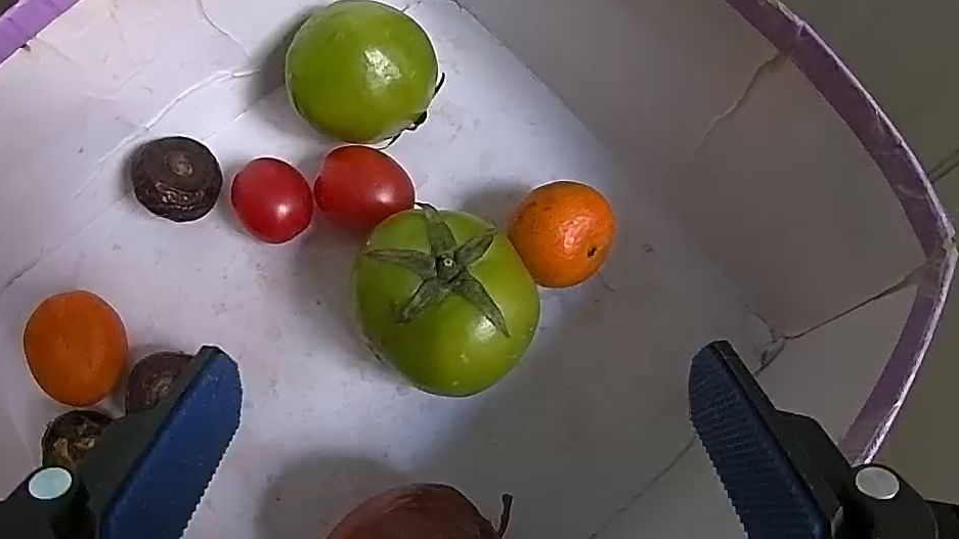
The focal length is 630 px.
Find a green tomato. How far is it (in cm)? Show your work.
Pixel: (444, 290)
Edge pixels: (370, 235), (519, 360)
Size in pixels = sqrt((519 - 370)^2 + (360 - 235)^2) = 194 px
Real size ≈ 6.0 cm
Depth = focal length * real size / size in pixels = 630 * 6.0 / 194 = 19.5 cm
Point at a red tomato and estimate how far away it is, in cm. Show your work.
Pixel: (359, 188)
Edge pixels: (319, 207), (398, 164)
Size in pixels = sqrt((398 - 319)^2 + (207 - 164)^2) = 90 px
Real size ≈ 3.3 cm
Depth = focal length * real size / size in pixels = 630 * 3.3 / 90 = 23.1 cm
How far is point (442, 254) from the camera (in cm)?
18.5
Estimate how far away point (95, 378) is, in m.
0.184
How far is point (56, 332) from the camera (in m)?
0.183
